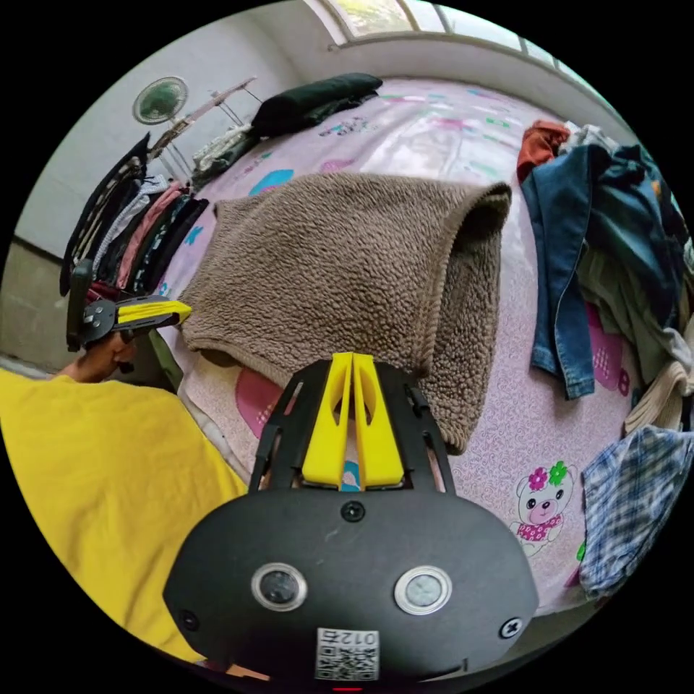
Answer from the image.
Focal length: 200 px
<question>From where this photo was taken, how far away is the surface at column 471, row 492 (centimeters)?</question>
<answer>18.3 centimeters</answer>
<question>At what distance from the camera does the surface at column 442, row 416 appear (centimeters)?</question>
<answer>18.1 centimeters</answer>
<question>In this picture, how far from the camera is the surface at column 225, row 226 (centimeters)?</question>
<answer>33.2 centimeters</answer>
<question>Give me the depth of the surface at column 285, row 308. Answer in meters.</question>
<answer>0.249 meters</answer>
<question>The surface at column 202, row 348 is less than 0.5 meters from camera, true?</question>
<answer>yes</answer>
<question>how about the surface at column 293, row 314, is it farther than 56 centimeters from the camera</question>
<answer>no</answer>
